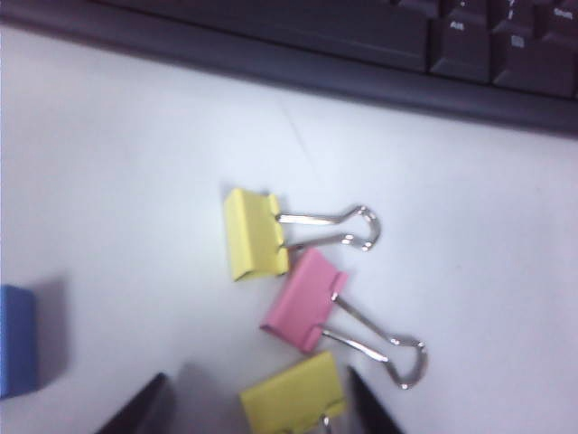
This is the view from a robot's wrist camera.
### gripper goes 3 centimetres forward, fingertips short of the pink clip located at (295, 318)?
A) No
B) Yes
A

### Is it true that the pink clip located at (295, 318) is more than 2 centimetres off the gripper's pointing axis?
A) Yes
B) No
B

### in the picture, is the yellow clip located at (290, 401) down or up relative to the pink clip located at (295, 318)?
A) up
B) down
B

